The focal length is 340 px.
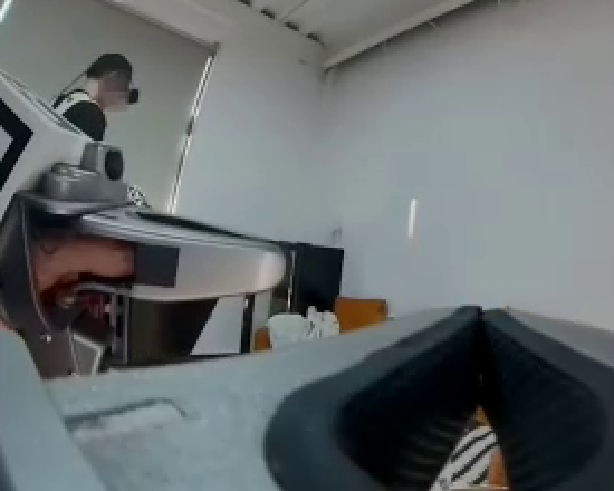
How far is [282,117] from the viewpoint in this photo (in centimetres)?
331.5

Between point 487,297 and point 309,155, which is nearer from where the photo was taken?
point 487,297

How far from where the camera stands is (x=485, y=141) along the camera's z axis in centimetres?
170.5

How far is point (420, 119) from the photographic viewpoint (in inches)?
86.42

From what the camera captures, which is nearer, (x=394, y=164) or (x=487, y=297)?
(x=487, y=297)

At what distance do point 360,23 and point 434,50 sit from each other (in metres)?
0.923

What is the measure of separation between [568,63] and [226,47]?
2.927 metres

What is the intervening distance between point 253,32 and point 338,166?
1.497m

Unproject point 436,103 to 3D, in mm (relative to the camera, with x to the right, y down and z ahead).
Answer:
(833, -963, 2069)

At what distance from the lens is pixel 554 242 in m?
1.337

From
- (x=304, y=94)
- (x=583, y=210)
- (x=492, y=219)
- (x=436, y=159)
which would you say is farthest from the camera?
(x=304, y=94)

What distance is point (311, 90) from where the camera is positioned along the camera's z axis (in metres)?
3.400

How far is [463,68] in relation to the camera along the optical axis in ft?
6.139

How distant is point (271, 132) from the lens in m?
3.288

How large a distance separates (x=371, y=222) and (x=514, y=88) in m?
1.452

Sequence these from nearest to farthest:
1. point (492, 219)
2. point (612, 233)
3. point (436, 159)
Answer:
1. point (612, 233)
2. point (492, 219)
3. point (436, 159)

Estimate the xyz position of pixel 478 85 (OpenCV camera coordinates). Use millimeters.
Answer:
(1013, -986, 1753)

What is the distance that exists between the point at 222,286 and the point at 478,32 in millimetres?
2391

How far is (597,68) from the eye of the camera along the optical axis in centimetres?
106.7

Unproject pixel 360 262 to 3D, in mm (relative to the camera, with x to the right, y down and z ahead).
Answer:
(398, 134, 2691)

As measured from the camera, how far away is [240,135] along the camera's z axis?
319.3 centimetres

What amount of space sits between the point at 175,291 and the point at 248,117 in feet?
10.733

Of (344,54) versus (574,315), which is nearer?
(574,315)
